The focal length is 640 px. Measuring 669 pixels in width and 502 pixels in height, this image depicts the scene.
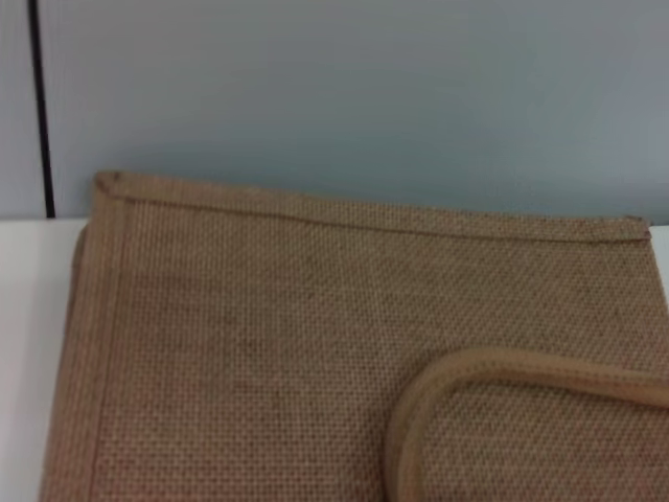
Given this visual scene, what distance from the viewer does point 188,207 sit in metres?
0.267

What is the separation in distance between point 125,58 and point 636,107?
0.219 metres

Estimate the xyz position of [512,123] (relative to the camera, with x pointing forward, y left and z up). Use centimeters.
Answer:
(28.0, -8.1, 5.7)

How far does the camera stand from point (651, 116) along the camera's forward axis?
29.5cm

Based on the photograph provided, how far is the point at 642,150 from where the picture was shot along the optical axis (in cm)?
31.1

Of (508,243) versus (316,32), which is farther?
(508,243)

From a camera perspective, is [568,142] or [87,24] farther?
[568,142]

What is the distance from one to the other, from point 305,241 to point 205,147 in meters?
0.057

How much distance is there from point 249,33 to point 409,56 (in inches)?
2.44

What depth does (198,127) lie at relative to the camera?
0.250 meters

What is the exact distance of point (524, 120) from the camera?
0.281 metres

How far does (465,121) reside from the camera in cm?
27.4

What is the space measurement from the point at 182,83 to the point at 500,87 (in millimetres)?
128

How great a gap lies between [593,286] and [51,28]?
246mm

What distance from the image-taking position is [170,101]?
0.239m

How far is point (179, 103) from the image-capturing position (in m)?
0.240

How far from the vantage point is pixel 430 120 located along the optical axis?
0.885 ft

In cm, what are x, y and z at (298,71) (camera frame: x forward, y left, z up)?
(23.9, 1.1, 6.8)

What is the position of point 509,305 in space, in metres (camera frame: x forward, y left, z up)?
(0.281, -0.080, -0.023)

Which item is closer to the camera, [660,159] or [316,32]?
[316,32]

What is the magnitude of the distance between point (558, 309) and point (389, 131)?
11.0 centimetres
